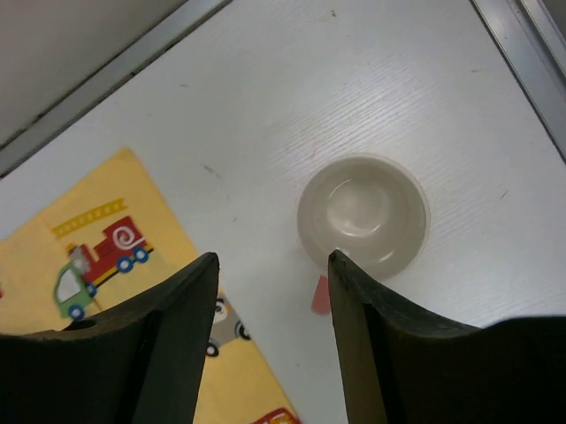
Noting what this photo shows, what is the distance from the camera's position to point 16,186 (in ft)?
1.24

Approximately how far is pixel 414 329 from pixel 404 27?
0.30 m

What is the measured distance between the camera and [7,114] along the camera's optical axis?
34.0cm

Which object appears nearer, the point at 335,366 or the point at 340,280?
the point at 340,280

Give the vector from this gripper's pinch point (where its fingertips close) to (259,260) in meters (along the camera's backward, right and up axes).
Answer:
(-0.187, -0.019, -0.024)

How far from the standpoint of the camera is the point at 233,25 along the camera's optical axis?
32.0 centimetres

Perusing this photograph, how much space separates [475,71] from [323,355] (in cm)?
28.5

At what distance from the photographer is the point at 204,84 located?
0.33m

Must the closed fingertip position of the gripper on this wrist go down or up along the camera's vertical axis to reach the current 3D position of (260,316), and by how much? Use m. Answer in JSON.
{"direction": "down", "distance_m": 0.080}

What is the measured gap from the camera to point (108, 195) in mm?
358

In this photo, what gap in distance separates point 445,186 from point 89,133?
349 millimetres

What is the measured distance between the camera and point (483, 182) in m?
0.29

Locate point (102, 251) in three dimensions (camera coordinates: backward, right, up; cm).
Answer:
(-36.5, -19.2, -3.9)

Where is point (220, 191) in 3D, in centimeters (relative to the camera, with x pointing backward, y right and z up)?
(-33.6, -6.1, 2.2)

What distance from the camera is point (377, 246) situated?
12.39 inches

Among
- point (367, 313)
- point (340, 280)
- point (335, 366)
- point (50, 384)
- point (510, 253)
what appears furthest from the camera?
point (335, 366)

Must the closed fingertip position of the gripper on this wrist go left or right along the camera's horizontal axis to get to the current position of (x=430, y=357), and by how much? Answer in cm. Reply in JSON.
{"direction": "right", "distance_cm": 2.4}

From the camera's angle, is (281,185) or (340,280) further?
(281,185)

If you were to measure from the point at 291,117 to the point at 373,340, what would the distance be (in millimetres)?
273

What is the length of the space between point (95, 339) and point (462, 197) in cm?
30.5

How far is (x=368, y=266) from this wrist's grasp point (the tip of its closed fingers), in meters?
0.19

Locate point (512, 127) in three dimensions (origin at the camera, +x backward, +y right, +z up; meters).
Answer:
(-0.287, 0.189, 0.072)

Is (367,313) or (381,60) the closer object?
(367,313)

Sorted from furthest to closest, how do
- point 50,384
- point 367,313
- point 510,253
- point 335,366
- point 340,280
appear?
point 335,366 → point 510,253 → point 340,280 → point 367,313 → point 50,384

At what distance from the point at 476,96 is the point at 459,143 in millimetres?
40

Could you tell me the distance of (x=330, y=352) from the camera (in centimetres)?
33.2

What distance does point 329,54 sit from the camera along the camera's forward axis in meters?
0.31
